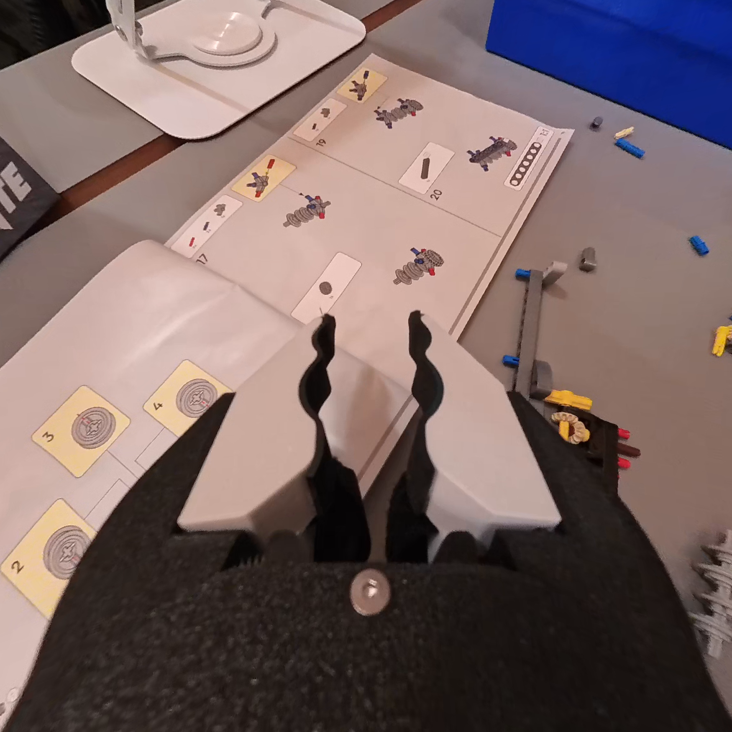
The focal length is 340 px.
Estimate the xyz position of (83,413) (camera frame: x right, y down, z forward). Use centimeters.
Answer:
(-14.3, 2.4, 17.8)

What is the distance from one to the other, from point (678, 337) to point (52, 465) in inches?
14.07

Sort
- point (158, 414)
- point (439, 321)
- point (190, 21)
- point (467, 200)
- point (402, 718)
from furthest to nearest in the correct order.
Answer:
1. point (190, 21)
2. point (467, 200)
3. point (439, 321)
4. point (158, 414)
5. point (402, 718)

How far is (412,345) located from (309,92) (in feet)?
0.924

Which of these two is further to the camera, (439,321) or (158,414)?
(439,321)

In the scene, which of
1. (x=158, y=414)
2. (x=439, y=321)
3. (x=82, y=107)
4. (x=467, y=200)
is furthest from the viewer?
(x=82, y=107)

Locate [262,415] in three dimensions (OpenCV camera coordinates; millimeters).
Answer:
(-26, 13, 88)

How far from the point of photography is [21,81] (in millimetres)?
280

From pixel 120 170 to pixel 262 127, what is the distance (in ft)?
0.357

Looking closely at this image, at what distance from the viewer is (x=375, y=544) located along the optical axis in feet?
0.536

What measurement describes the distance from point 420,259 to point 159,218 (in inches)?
7.05

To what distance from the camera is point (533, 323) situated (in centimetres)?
19.9

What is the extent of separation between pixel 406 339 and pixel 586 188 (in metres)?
0.198

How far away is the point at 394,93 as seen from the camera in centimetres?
28.1

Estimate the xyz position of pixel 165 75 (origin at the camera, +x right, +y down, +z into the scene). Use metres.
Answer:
(-0.167, -0.244, 0.282)

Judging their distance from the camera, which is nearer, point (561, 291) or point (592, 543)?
point (592, 543)

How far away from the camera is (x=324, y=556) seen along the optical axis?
15.7 centimetres

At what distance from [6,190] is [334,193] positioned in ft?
0.640

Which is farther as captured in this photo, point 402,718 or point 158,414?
point 158,414

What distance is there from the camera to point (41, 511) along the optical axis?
0.532ft

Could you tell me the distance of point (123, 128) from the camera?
0.263m

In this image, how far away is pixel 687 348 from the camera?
0.204 metres

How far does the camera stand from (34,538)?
15.8 cm
